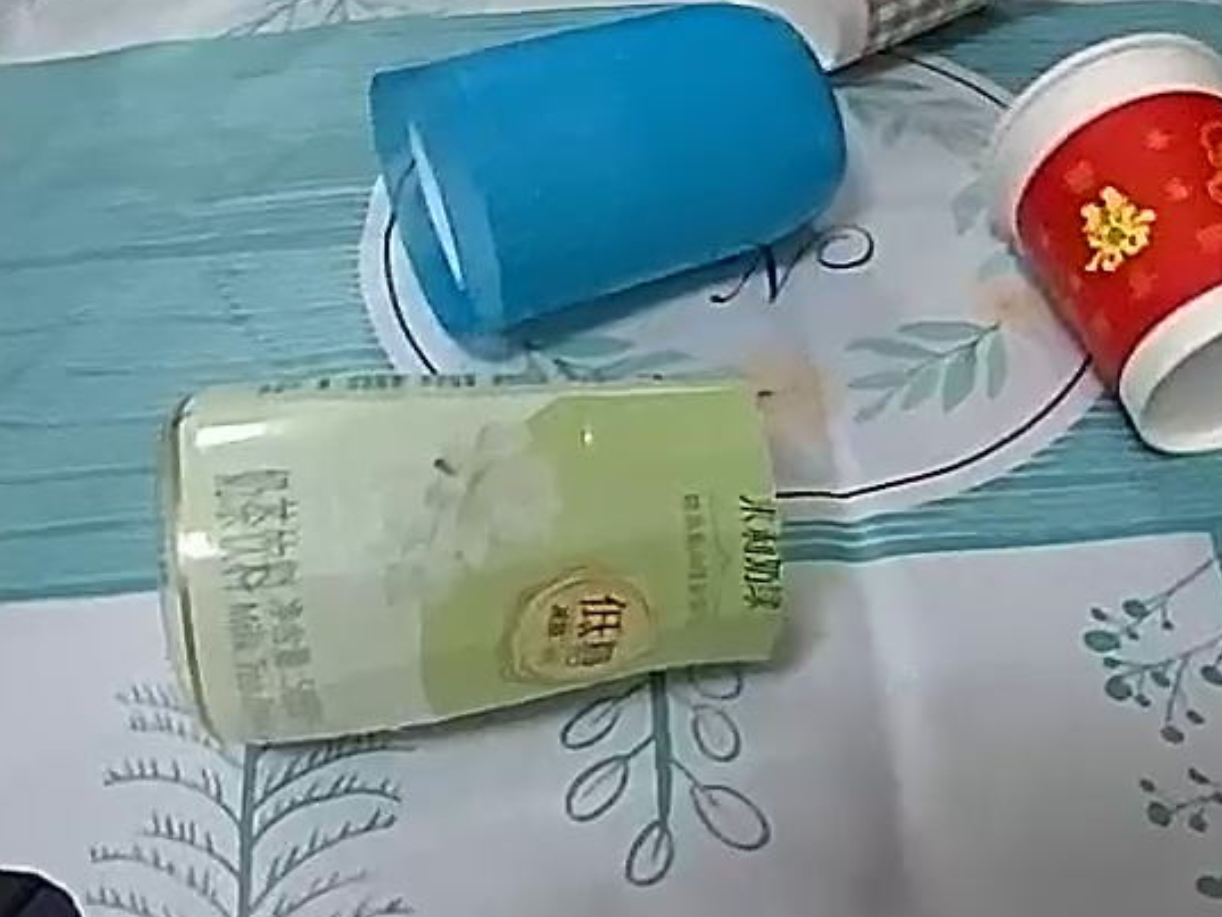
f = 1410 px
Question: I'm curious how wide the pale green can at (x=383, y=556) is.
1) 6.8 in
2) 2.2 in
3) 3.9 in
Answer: 2

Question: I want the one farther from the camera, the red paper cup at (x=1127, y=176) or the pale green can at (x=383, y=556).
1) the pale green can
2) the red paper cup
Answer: 2

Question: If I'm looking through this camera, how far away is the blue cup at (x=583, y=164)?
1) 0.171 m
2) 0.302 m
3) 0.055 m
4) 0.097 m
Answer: 2

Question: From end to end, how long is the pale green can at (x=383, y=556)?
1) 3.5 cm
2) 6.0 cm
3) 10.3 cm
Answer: 3

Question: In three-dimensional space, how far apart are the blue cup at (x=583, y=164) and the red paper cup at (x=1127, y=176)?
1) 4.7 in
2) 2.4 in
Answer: 1

